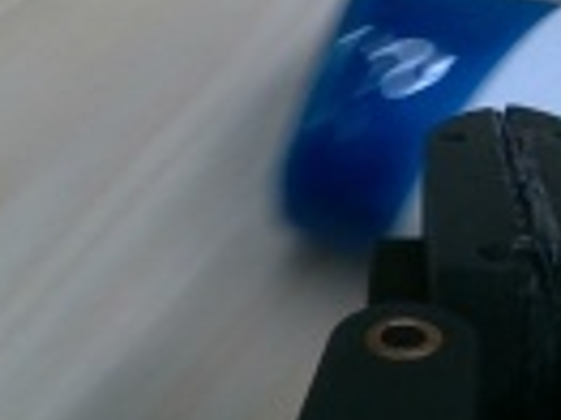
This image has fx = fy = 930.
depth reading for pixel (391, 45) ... 0.14 m
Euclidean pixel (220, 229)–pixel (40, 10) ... 0.06 m
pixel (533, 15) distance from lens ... 0.14 m
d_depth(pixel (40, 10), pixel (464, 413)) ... 0.12 m
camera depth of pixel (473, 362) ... 0.07 m
